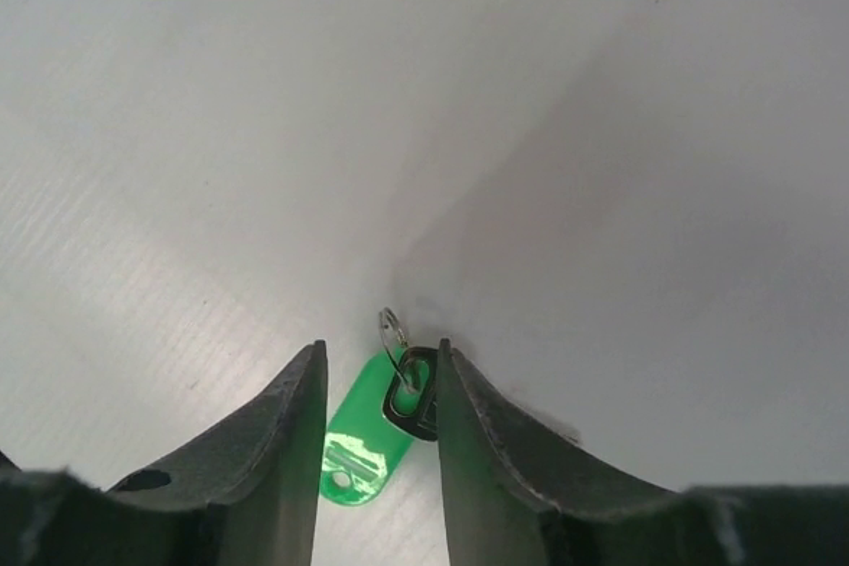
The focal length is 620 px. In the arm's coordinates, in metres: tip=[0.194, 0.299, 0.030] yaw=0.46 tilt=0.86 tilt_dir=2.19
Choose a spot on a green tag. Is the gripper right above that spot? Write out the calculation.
Green tag: pixel (366, 442)
Spot straight below the gripper: (393, 349)
Error right in the image ≈ -0.007 m
Error up in the image ≈ -0.026 m
Image right, in the arm's axes = (cos(yaw), sin(yaw)) = (cos(0.46), sin(0.46)) = (0.896, 0.444)
Image up, in the arm's axes = (-sin(yaw), cos(yaw)) = (-0.444, 0.896)
Move = error right · image right + error up · image up = -0.007 · (0.896, 0.444) + (-0.026) · (-0.444, 0.896) = (0.005, -0.026) m
New position = tip + move = (0.194, 0.299) + (0.005, -0.026) = (0.199, 0.273) m
Distance to move = √(0.005² + (-0.026)²) = 0.026 m
Lined up (within 0.02 m)? 0.026 ≥ 0.02, so no
